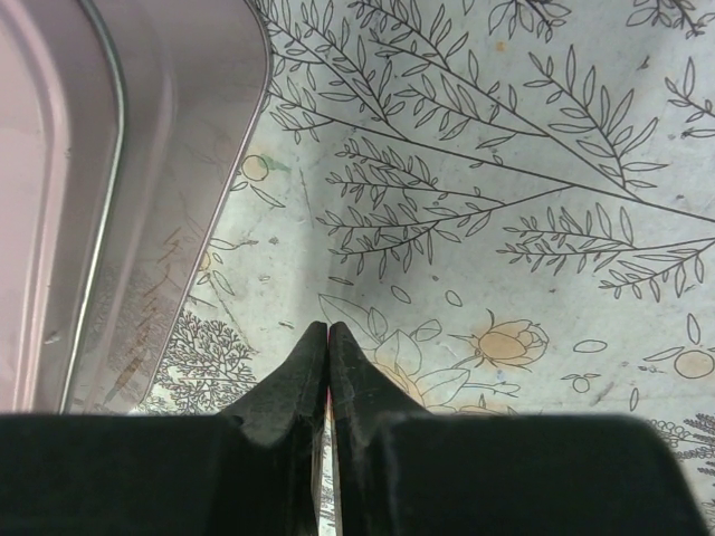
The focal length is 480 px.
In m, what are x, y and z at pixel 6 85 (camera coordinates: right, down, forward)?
(-0.051, -0.027, 0.067)

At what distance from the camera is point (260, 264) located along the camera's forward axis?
15.6cm

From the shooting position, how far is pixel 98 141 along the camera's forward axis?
2.93 inches

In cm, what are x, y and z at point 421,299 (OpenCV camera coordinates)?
(1.9, 1.0, 14.6)

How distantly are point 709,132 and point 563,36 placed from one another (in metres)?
0.038

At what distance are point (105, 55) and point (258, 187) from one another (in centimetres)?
7.3

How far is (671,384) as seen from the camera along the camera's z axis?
5.42 inches

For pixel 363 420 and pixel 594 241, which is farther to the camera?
pixel 594 241

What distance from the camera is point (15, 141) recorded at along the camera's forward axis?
7.1 centimetres

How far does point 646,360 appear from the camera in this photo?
136mm

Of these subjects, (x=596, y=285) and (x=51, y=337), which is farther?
(x=596, y=285)

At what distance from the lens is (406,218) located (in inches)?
5.34

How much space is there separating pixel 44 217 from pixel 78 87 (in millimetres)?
23

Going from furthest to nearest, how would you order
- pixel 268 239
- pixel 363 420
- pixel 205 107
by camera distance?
pixel 268 239 > pixel 205 107 > pixel 363 420

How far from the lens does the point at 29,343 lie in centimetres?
9.4

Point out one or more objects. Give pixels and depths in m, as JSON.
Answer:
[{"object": "tin", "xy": [20, 168], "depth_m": 0.074}]

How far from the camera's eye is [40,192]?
0.075 meters

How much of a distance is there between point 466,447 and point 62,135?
7.1cm
